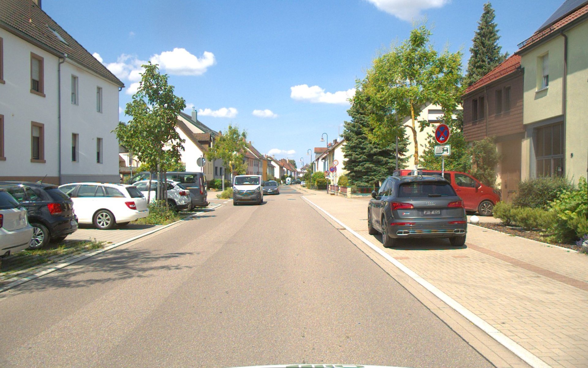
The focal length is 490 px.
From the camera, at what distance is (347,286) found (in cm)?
729

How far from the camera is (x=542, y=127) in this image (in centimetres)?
2063

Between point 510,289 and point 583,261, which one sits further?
point 583,261

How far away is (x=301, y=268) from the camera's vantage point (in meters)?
8.74

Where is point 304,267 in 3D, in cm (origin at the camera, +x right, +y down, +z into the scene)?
(11, 147, 884)

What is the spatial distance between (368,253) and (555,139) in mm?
12742

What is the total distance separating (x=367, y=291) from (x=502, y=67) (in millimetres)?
23281

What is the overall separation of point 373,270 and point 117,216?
10079mm

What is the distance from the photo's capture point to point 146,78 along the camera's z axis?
61.5ft

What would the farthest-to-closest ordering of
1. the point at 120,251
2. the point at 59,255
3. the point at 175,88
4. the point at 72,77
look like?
the point at 72,77 > the point at 175,88 > the point at 120,251 > the point at 59,255

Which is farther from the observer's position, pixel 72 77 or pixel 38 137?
pixel 72 77

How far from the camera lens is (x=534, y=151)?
69.0 feet

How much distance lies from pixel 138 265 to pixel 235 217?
1230 centimetres

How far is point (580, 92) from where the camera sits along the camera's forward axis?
57.1ft

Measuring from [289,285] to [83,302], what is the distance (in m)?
2.82

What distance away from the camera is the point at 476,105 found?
27757 millimetres

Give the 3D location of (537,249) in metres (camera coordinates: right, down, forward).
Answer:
(5.17, 1.42, 10.70)

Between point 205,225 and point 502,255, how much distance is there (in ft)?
35.4

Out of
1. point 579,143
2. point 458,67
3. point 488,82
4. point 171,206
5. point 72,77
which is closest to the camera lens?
point 458,67

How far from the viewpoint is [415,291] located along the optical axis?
23.2 feet

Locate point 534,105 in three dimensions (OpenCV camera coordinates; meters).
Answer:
(9.84, -3.00, 20.64)

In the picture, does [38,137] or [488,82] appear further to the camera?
[488,82]

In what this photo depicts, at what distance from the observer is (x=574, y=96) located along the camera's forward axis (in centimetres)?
1771
